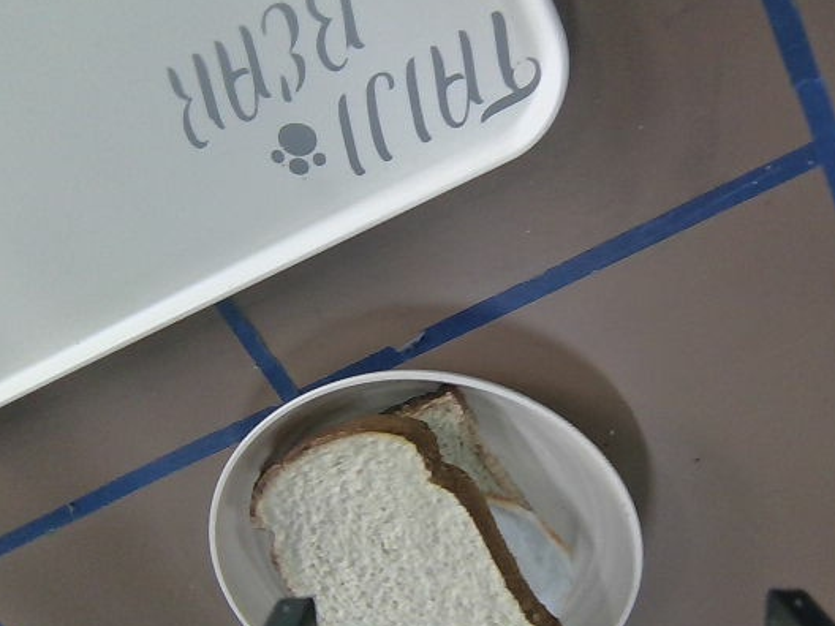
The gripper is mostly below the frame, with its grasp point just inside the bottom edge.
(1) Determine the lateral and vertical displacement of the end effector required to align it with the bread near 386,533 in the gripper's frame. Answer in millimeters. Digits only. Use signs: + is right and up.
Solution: (-54, -41)
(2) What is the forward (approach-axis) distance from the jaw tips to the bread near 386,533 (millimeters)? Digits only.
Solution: 155
